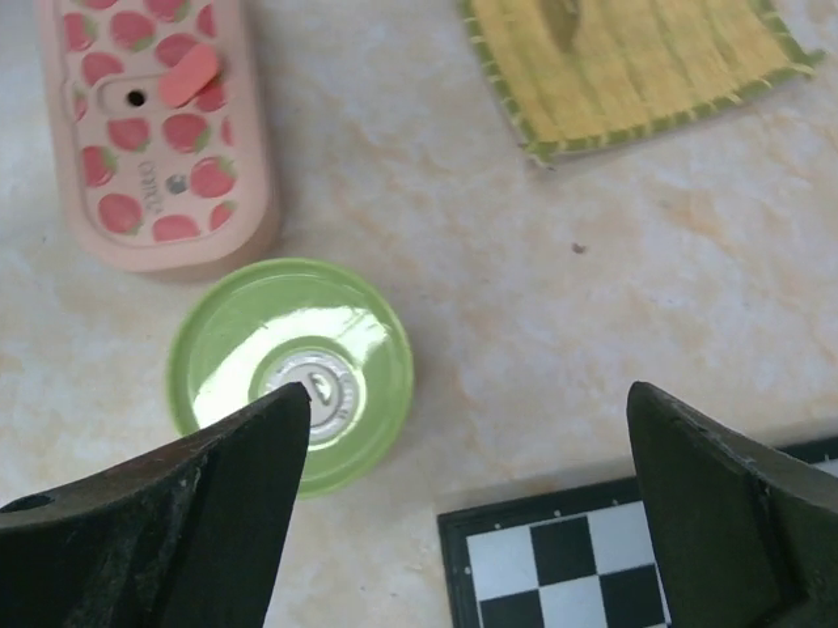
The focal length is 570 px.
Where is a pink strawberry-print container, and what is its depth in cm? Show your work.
Location: (165, 170)
Edges: (53, 147), (262, 119)
Size in pixels = √((262 - 53)² + (147 - 119)²) = 211 px
True size ≈ 10.6 cm
Depth = focal length × true size / size in pixels = 570 × 10.6 / 211 = 28.6 cm
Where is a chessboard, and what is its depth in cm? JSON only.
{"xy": [550, 561], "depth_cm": 32.5}
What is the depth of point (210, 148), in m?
0.296
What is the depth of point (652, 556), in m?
0.333
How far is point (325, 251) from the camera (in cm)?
34.8
